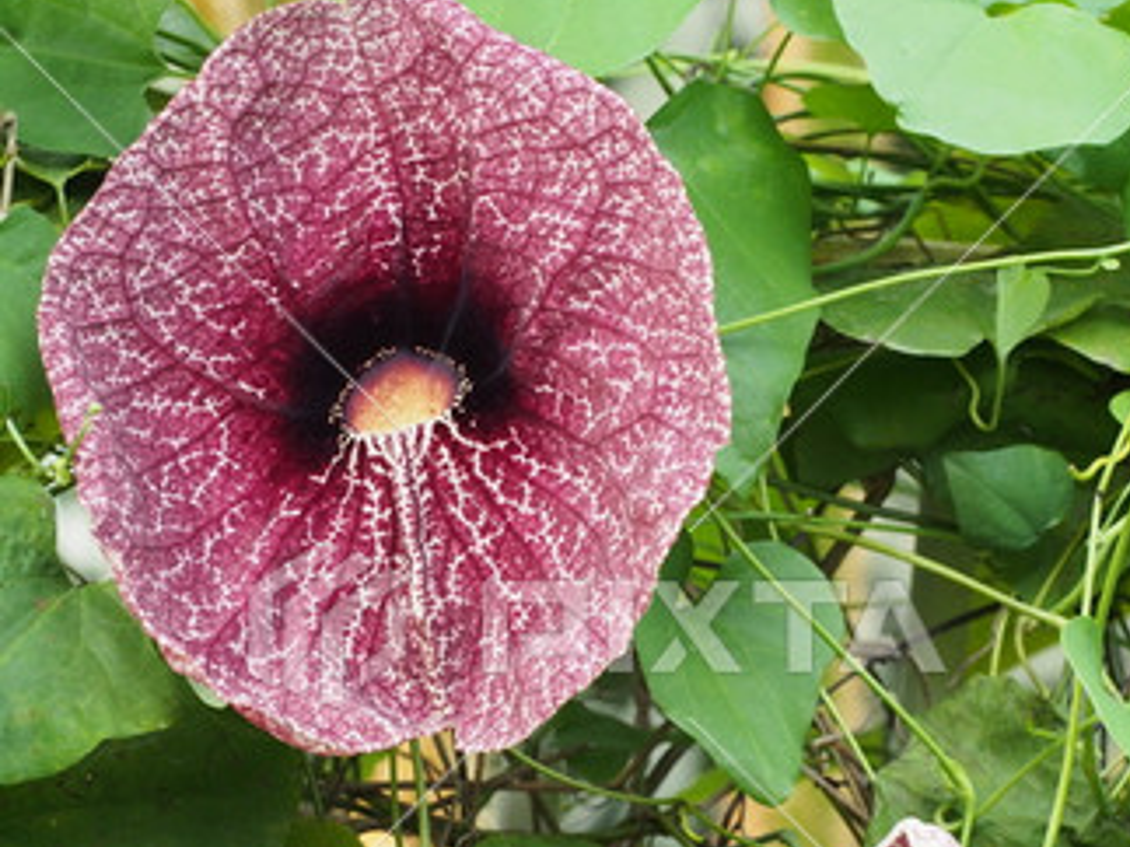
Operator: How far off is the spot at pixel x=400, y=89 from whoever took this picture in mm?
Robot: Roughly 357 mm from the viewpoint.
Operator: How far into the scene is the yellow flower center at x=400, y=393, counting from the camera in mm?
Robot: The camera is 376 mm from the yellow flower center at x=400, y=393.
Operator: Where along the depth axis is the heart-shaped green leaf at x=953, y=26, counting from the camera in mm?
Robot: Around 381 mm.
Operator: How far is the heart-shaped green leaf at x=953, y=26 away from the yellow flower center at x=400, y=393 in mm?
Robot: approx 74 mm
Operator: How much distance separates the camera from the spot at pixel x=365, y=187 in mm?
Robot: Roughly 361 mm from the viewpoint.
Operator: Camera distance of the spot at pixel x=5, y=442 in mm?
Robot: The depth is 388 mm.
